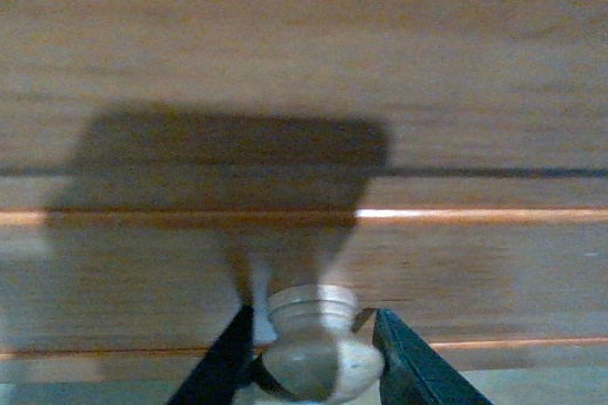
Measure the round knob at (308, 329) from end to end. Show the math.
Actual span ~ 2.3 cm
Edges: (290, 288), (341, 403)
Span in the image = sqrt((341 - 290)**2 + (403 - 288)**2) = 126 px
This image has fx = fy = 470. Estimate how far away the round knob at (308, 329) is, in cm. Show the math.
Depth = focal length * actual span / span in the image = 470 * 2.3 / 126 = 8.6 cm
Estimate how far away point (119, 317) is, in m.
0.099
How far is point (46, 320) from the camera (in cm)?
10.1
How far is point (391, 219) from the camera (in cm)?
7.3
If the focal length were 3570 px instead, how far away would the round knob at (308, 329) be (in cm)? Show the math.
Depth = focal length * actual span / span in the image = 3570 * 2.3 / 126 = 65.2 cm
